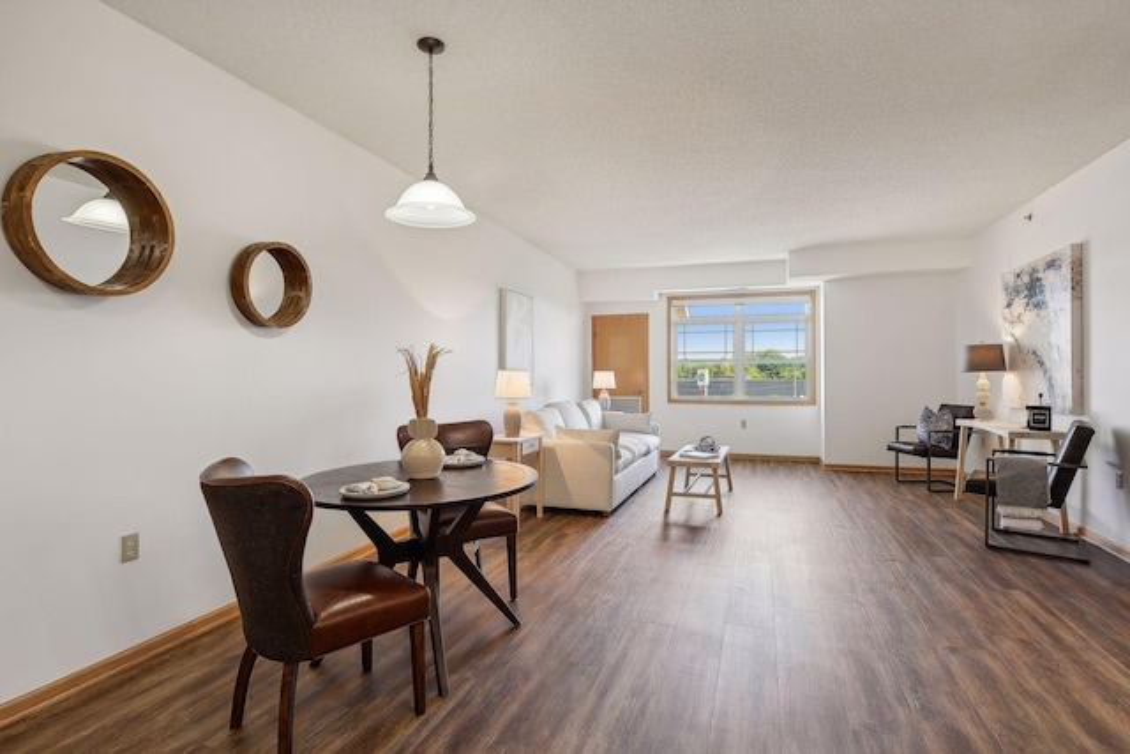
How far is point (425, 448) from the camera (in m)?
2.56
